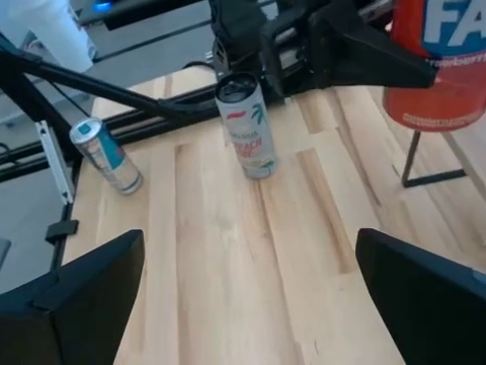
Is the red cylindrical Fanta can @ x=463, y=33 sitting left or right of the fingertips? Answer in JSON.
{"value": "right"}
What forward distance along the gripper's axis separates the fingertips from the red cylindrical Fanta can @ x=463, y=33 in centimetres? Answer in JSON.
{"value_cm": 8.8}
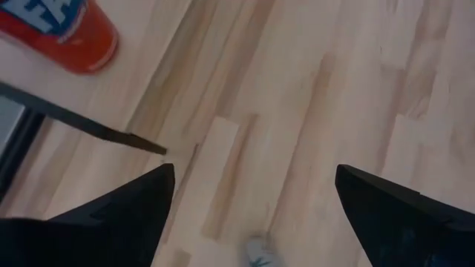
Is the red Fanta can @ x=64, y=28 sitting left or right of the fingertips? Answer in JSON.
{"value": "left"}
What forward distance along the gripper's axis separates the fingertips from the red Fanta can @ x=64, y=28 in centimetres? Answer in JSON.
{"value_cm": 8.6}
